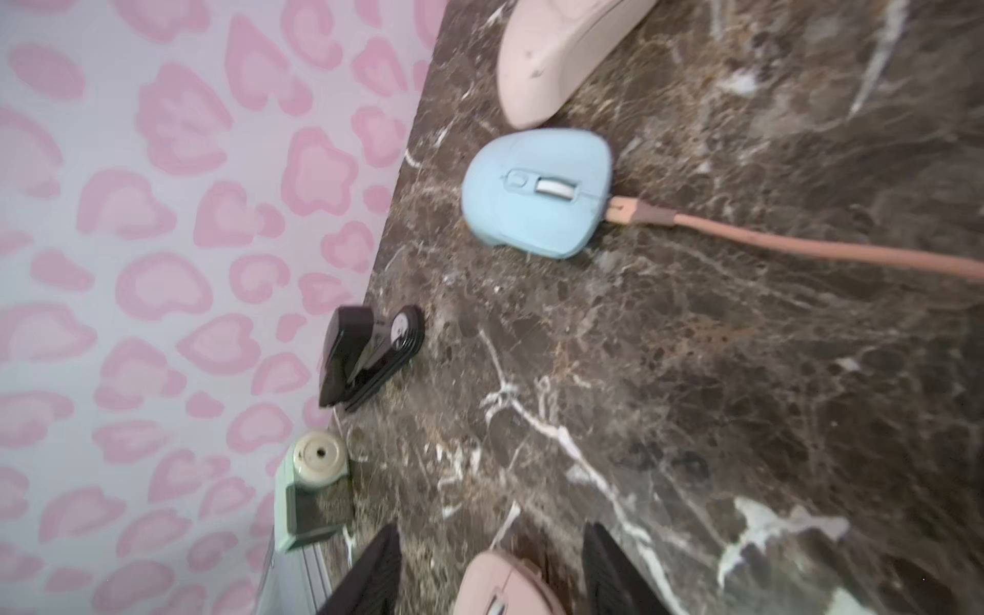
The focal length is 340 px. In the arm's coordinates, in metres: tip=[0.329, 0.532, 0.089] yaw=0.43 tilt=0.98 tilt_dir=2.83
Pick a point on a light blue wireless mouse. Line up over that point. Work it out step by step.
Light blue wireless mouse: pixel (538, 178)
Going straight down, the gripper lands at: (627, 452)
Error right in the picture ≈ -0.027 m
Error up in the picture ≈ 0.118 m
Picture right, in the arm's axes = (cos(yaw), sin(yaw)) = (cos(0.43), sin(0.43)) = (0.909, 0.417)
Picture up, in the arm's axes = (-sin(yaw), cos(yaw)) = (-0.417, 0.909)
Move = error right × picture right + error up × picture up = -0.027 × (0.909, 0.417) + 0.118 × (-0.417, 0.909) = (-0.074, 0.096) m
Target = tip + move = (0.329, 0.532) + (-0.074, 0.096) = (0.255, 0.628) m
Length of the move = √((-0.074)² + 0.096²) = 0.121 m
Lined up before moving (within 0.02 m)? 0.121 ≥ 0.02, so no
